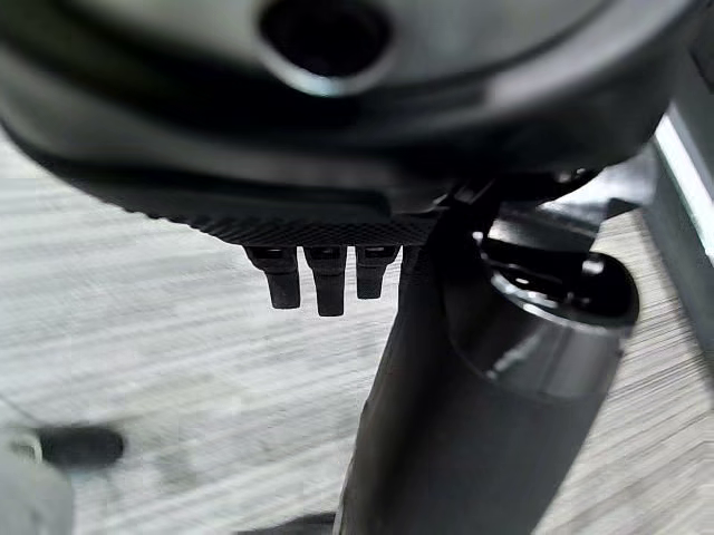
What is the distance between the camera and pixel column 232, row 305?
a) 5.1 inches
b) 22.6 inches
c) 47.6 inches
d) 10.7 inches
b)
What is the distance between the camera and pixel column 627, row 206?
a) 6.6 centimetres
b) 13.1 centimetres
a)
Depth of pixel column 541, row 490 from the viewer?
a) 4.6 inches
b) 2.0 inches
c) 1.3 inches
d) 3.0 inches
d)
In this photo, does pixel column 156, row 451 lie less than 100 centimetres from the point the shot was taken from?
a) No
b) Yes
b)
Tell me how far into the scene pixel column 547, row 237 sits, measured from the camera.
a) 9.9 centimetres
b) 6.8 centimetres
b)
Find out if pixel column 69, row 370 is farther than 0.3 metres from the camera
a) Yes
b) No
a)
